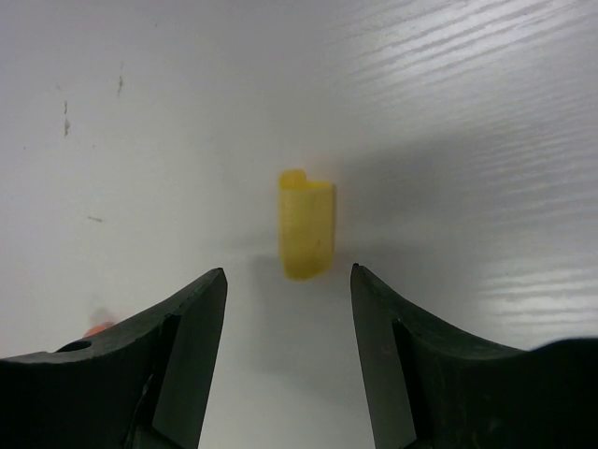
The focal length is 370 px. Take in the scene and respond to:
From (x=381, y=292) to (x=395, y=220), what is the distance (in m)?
0.050

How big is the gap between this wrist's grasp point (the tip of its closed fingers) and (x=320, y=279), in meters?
0.028

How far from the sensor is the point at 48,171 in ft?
0.685

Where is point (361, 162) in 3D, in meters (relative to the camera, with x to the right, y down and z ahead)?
(0.025, -0.027, 0.152)

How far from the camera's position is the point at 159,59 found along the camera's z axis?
0.550ft

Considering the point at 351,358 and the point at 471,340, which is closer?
the point at 471,340

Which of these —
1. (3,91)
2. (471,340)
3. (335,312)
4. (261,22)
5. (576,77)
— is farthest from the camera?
(3,91)

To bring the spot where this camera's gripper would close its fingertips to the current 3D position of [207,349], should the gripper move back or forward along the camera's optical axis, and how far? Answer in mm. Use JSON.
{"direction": "back", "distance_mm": 30}

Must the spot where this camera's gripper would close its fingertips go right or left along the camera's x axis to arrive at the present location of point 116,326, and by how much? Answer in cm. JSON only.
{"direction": "left", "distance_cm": 3.9}

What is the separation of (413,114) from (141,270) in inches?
6.40

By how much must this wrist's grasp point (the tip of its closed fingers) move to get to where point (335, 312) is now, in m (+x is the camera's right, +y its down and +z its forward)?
(0.022, 0.021, 0.025)

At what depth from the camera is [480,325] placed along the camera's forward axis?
0.506ft

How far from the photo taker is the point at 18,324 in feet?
0.847

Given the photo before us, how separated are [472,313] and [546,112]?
0.082 m

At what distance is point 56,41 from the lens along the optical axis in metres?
0.183

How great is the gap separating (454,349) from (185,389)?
69 mm

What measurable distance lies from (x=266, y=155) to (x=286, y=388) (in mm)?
123

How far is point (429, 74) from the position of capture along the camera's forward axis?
0.135m

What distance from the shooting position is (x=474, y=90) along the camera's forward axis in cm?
13.2

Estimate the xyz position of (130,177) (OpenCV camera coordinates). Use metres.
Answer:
(-0.089, -0.026, 0.191)

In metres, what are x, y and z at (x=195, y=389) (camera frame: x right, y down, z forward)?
(-0.030, 0.047, 0.106)

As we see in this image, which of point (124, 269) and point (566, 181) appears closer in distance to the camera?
point (566, 181)

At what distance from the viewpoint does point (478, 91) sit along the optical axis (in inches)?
5.17

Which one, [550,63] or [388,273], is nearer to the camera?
[550,63]

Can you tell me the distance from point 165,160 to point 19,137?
0.100 metres

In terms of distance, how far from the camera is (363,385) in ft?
0.593

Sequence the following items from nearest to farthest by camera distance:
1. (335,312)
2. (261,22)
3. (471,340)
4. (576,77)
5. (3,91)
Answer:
(471,340) → (576,77) → (261,22) → (335,312) → (3,91)
